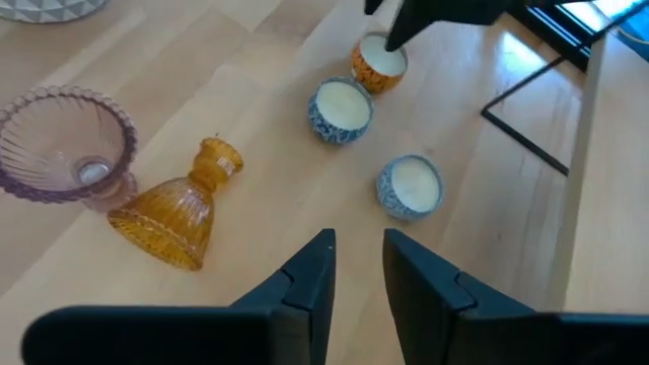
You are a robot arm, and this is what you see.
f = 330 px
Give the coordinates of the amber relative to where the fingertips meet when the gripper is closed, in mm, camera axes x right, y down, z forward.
(-114, 4, 98)
